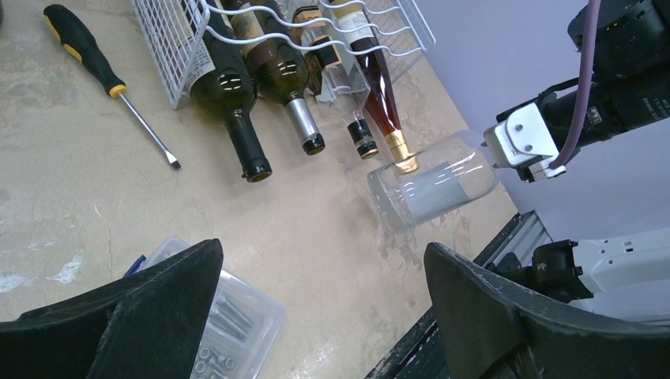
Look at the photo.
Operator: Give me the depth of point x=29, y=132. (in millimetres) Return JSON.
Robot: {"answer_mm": 307}
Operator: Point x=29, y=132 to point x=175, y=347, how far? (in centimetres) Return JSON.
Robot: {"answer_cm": 32.3}
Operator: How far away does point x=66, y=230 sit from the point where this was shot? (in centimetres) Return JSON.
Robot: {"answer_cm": 29.5}
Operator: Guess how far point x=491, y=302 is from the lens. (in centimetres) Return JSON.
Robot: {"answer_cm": 8.4}
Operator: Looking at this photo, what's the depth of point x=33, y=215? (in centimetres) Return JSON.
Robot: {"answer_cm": 28.6}
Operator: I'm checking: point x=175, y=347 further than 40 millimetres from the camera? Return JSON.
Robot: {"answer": true}
